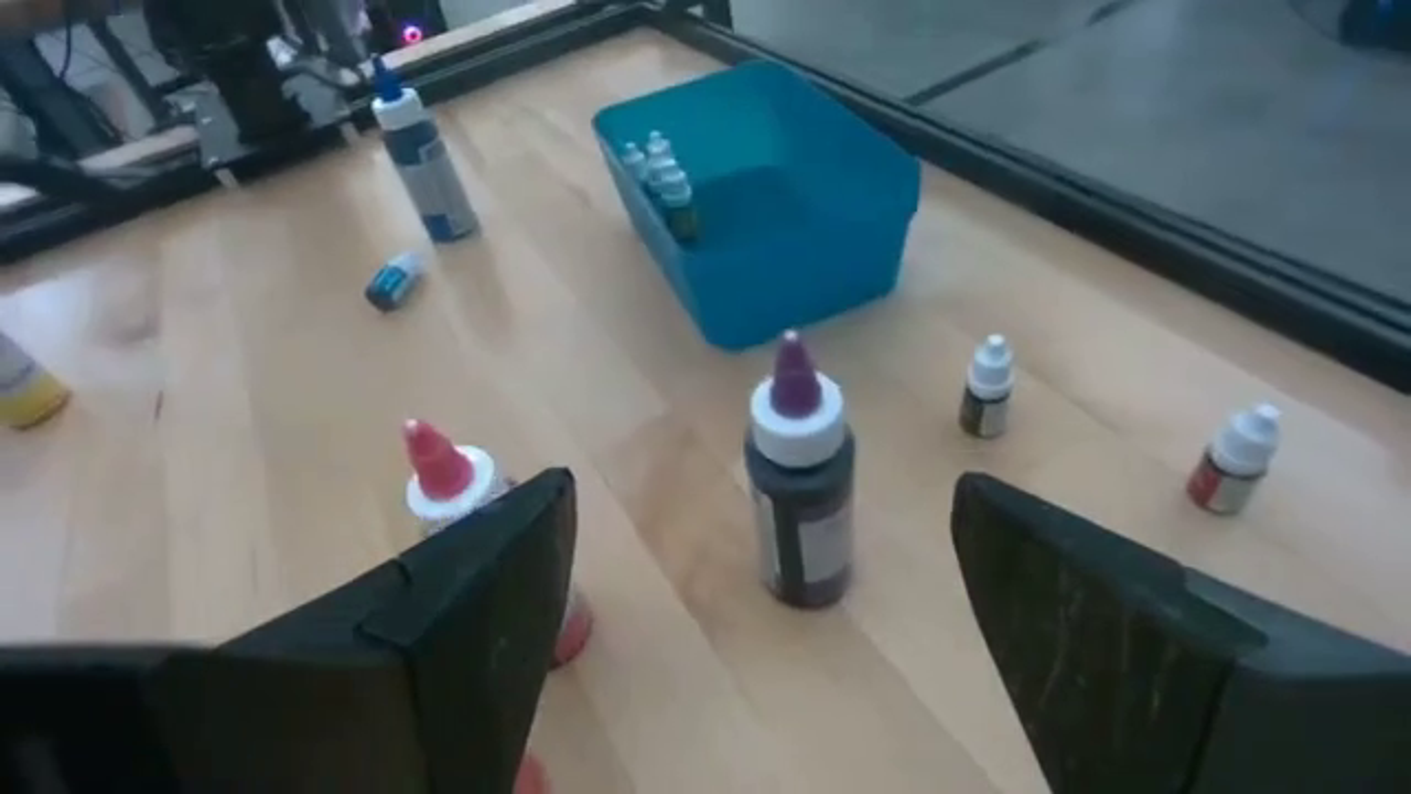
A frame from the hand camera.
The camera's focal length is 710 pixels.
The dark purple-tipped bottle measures 3.3 cm across.
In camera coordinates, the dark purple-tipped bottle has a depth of 21.4 cm.
